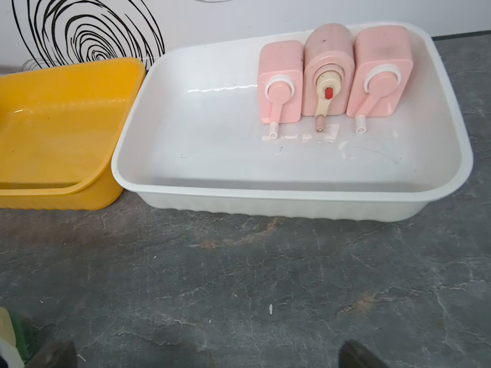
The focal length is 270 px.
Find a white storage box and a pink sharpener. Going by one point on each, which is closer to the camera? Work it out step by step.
White storage box: at (196, 156), depth ≈ 39.0 cm
Pink sharpener: at (280, 72), depth ≈ 32.3 cm
Compare the depths: 32.3 < 39.0
Answer: pink sharpener
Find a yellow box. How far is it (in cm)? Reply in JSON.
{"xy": [25, 150], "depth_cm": 49.7}
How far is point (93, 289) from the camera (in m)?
0.328
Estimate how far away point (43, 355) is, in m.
0.083
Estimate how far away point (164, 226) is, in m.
0.349
